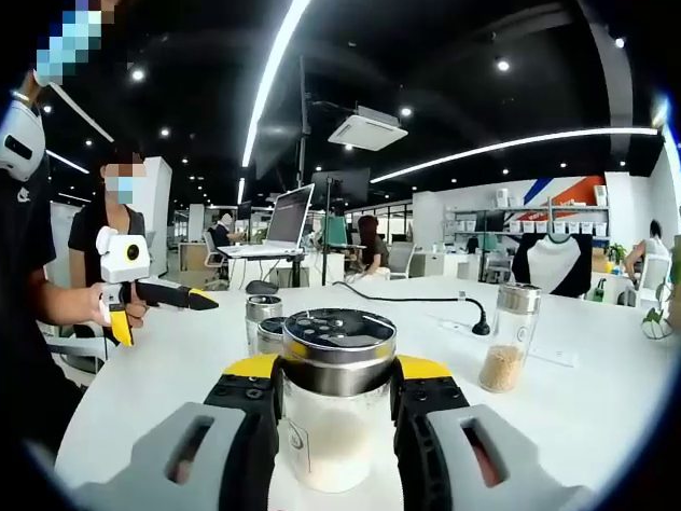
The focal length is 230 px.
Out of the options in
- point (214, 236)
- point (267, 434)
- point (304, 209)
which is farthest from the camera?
point (214, 236)

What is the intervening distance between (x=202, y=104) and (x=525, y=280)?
412.0cm

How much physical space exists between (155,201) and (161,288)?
5.054m

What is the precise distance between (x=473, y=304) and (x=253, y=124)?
10.982 feet

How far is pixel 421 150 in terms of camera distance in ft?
13.155

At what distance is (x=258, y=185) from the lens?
5717 millimetres

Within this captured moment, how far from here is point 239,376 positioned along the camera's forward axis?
7.6cm

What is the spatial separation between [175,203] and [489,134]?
770.6cm

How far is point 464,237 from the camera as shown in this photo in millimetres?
4855

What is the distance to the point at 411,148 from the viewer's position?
4.000m

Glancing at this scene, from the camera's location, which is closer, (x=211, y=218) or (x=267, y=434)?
(x=267, y=434)

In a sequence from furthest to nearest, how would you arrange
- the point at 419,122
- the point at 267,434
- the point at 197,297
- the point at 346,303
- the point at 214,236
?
the point at 214,236, the point at 419,122, the point at 346,303, the point at 197,297, the point at 267,434

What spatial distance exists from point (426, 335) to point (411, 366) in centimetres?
31.1

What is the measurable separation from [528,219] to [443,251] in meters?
2.264

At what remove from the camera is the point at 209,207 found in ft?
18.257

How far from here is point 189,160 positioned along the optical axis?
163.73 inches

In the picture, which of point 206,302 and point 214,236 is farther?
point 214,236

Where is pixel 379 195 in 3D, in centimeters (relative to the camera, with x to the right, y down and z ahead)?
(101.1, -153.5, 565.5)

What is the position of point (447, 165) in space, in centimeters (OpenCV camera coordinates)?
(245.4, -205.1, 450.5)

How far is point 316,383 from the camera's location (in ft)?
0.271

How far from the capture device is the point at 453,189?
5002 mm

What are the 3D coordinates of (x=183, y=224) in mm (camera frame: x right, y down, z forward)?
(-4419, -869, 5292)

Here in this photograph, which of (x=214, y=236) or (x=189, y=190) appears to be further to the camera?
(x=189, y=190)
